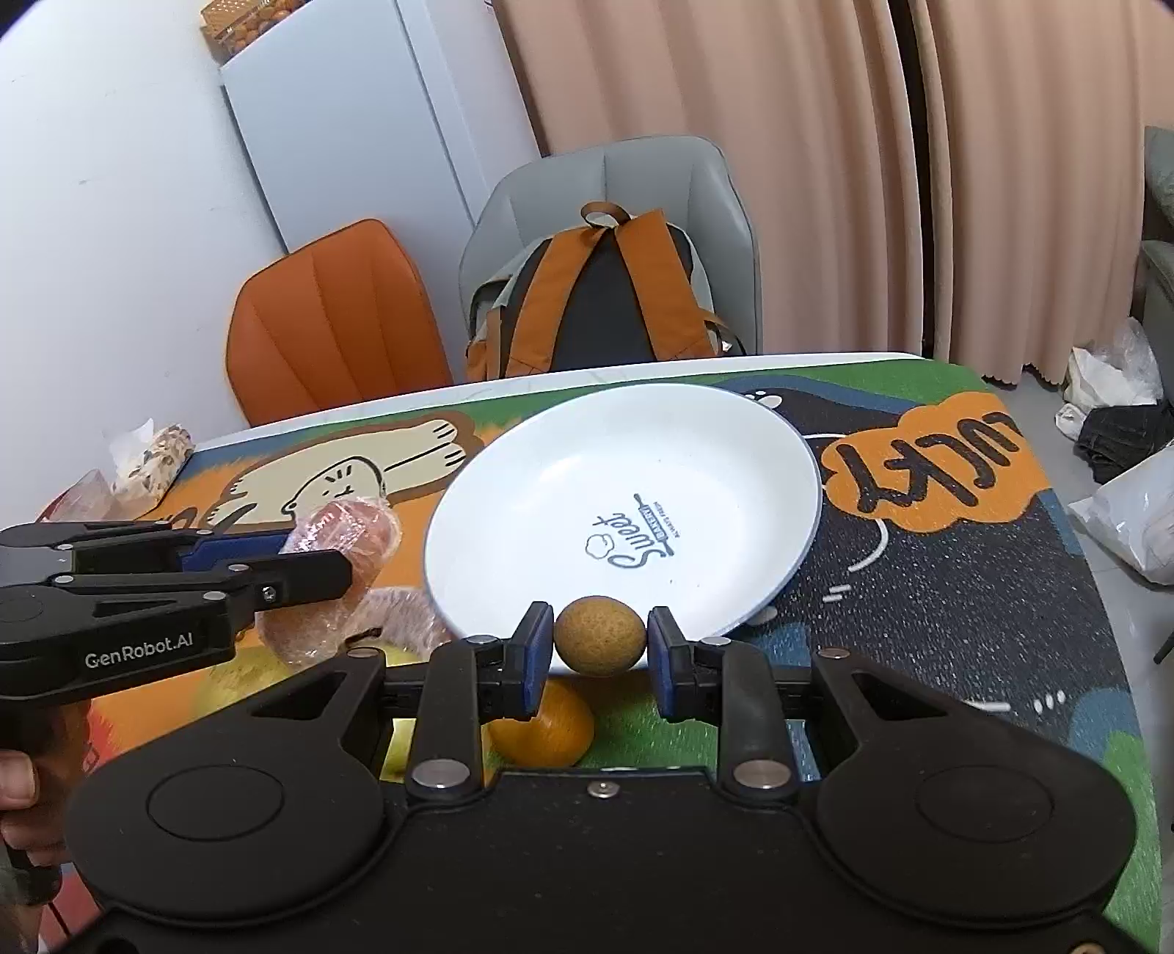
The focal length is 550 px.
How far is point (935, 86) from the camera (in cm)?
89.0
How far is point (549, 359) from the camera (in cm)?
67.6
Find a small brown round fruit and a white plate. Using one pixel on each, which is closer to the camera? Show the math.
Small brown round fruit: at (601, 637), depth ≈ 13.6 cm
White plate: at (682, 498), depth ≈ 31.1 cm
Depths: 13.6 < 31.1
Answer: small brown round fruit
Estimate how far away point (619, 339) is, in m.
0.656
